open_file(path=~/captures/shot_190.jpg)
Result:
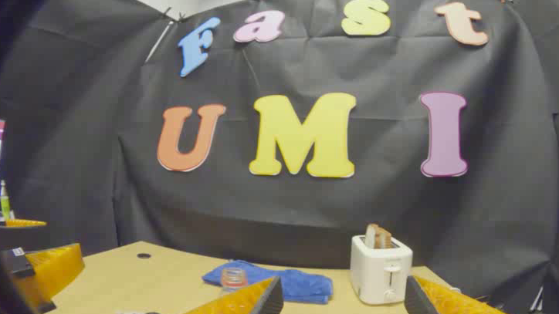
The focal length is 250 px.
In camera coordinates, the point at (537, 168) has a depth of 43.1 centimetres.
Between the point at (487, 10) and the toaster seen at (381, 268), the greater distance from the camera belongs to the point at (487, 10).
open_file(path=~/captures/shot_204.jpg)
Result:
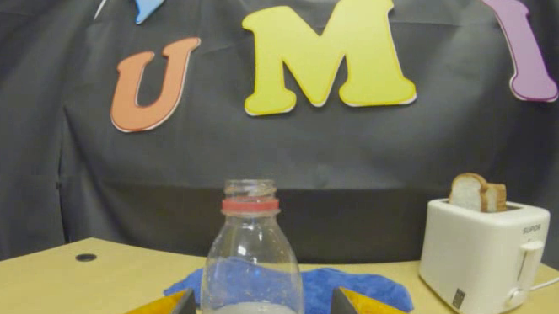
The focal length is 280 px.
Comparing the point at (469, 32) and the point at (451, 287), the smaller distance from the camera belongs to the point at (451, 287).
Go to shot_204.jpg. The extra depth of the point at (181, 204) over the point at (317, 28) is 8.9 centimetres.
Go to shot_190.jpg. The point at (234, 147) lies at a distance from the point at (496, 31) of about 114.6 centimetres.
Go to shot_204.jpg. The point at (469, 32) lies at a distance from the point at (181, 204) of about 81.8 centimetres.
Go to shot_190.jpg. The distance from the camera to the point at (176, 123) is 111.9 centimetres.
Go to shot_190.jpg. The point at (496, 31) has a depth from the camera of 55.9 centimetres.
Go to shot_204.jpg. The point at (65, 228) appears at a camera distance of 85.0 centimetres.
